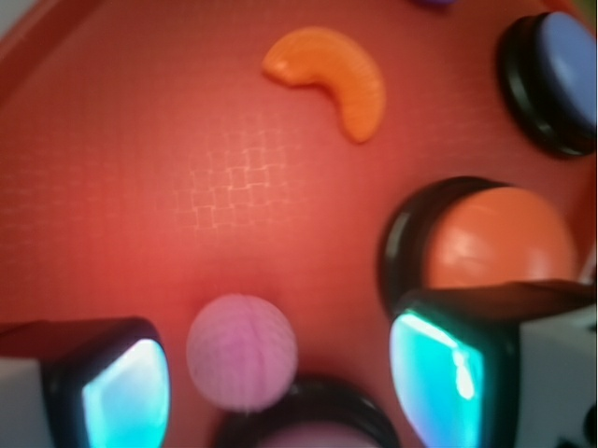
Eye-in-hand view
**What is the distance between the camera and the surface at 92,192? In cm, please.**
15.3 centimetres

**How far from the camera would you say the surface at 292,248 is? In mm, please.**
159 millimetres

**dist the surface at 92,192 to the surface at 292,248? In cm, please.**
10.6 centimetres

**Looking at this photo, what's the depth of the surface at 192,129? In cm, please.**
15.9 centimetres

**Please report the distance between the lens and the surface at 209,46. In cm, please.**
16.2 centimetres

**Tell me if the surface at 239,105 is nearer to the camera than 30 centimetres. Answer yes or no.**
Yes

